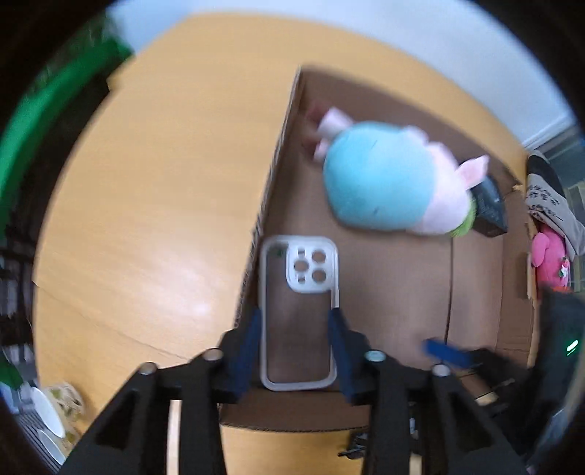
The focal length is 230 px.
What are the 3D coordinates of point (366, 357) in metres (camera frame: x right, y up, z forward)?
(0.029, -0.044, 0.077)

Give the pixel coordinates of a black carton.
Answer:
(490, 205)

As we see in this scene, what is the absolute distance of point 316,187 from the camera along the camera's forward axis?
0.23m

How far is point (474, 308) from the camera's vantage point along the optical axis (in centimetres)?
22.8

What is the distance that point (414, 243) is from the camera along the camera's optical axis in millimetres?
235

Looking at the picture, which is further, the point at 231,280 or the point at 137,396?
the point at 231,280

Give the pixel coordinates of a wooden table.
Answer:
(165, 201)

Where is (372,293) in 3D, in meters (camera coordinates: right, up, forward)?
(0.083, -0.051, 0.215)

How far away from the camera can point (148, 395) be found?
0.05m

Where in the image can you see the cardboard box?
(278, 175)

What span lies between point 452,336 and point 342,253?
0.627 ft

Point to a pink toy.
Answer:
[548, 259]

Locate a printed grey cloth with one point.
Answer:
[545, 197]

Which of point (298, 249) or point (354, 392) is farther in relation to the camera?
point (298, 249)

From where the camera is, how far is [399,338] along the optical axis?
8.16 inches

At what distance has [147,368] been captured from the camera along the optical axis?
0.203ft

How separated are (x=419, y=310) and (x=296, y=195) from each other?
18.8 cm

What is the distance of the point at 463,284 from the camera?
0.766 ft

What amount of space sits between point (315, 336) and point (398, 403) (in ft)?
0.51

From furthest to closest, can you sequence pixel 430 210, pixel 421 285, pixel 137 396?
pixel 421 285 → pixel 430 210 → pixel 137 396

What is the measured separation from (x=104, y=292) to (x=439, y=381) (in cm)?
28.4

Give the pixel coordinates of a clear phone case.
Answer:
[298,311]

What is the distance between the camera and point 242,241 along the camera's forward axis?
0.21 m
